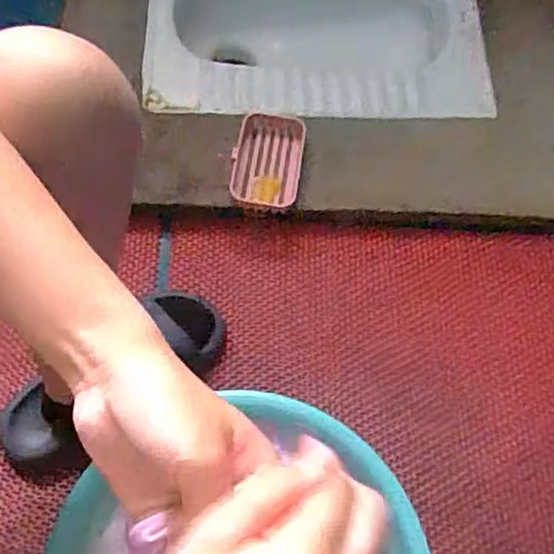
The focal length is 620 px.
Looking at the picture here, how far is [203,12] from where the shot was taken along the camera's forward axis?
1046 mm

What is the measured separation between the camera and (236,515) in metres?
0.23

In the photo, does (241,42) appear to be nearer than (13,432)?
No

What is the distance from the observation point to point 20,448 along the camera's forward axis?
640 millimetres

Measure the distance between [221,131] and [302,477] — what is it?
654 millimetres

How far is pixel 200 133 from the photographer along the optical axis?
2.714ft

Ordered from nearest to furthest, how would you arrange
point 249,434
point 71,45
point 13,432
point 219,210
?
point 249,434
point 71,45
point 13,432
point 219,210

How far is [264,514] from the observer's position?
0.753 feet

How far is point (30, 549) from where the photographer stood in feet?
2.16

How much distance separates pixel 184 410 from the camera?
0.25 metres

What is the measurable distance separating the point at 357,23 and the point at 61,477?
2.662 feet

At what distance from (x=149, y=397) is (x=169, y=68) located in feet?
2.33

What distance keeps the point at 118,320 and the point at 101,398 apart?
36 millimetres

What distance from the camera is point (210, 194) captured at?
798 mm

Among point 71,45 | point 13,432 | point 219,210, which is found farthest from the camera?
point 219,210

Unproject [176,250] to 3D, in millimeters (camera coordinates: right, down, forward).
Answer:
(-139, -36, 827)

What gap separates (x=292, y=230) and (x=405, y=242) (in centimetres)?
15.2

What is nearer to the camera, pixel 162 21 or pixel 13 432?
pixel 13 432

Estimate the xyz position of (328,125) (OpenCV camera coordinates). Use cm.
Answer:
(6.7, -20.4, 83.4)

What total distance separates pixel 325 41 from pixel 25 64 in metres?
0.76

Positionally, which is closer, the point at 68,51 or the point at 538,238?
the point at 68,51

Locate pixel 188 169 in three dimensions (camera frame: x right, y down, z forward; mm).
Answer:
(-120, -143, 810)

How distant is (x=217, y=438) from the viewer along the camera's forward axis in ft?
0.81
